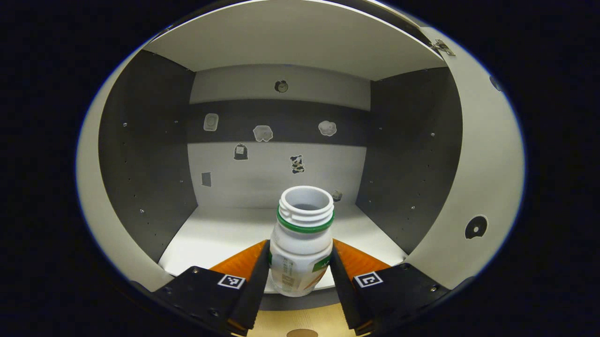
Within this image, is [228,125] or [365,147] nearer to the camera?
[228,125]

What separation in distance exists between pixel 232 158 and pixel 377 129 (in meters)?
0.38

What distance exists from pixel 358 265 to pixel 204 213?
0.40 meters

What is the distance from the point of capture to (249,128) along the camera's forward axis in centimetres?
33.3

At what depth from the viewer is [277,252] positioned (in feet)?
0.29

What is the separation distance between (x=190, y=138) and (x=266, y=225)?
32.0 cm

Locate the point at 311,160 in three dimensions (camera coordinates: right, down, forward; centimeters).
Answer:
(3.1, -2.9, 38.1)

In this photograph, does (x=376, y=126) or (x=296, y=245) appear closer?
(x=296, y=245)

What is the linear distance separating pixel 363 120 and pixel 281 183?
29.7 centimetres

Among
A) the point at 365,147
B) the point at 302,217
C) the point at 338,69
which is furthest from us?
the point at 365,147

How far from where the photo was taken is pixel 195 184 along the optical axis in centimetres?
34.8

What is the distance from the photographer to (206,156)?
334 millimetres

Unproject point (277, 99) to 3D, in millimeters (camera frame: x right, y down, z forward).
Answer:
(-53, -192, 319)

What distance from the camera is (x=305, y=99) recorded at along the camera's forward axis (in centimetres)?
32.7

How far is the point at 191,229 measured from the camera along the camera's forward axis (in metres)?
0.26

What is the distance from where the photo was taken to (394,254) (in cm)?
21.8

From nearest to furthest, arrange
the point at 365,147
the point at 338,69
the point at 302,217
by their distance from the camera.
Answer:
the point at 302,217 → the point at 338,69 → the point at 365,147

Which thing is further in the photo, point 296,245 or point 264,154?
point 264,154

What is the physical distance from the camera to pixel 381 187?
33.3cm

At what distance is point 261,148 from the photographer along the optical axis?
35.3cm

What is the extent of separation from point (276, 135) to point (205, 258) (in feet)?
1.13

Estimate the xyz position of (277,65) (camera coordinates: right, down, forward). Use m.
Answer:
(-0.054, -0.296, 0.283)

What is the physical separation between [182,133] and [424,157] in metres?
0.53
